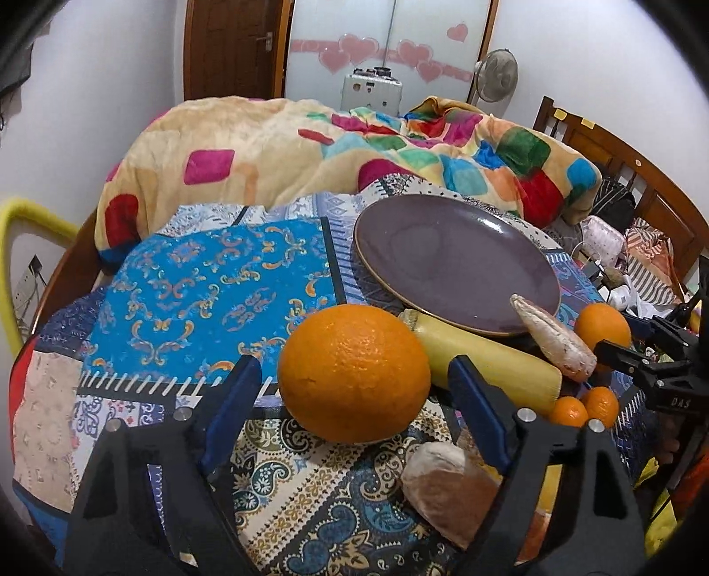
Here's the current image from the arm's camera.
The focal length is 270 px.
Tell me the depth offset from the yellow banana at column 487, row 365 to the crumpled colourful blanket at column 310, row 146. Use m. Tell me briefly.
0.326 m behind.
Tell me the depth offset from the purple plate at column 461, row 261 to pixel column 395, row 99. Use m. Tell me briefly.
1.111 m behind.
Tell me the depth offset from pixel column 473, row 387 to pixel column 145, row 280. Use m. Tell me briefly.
0.092 m behind.
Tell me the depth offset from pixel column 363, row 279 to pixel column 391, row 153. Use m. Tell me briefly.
0.312 m behind.
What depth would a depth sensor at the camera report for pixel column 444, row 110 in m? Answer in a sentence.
It's roughly 0.874 m from the lens.
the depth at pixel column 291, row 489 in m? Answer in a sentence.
That's 0.098 m.
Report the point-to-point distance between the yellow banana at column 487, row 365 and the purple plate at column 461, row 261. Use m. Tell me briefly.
About 0.122 m, straight-line.
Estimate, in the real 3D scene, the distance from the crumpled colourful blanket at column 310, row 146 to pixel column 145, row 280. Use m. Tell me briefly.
approx 0.388 m
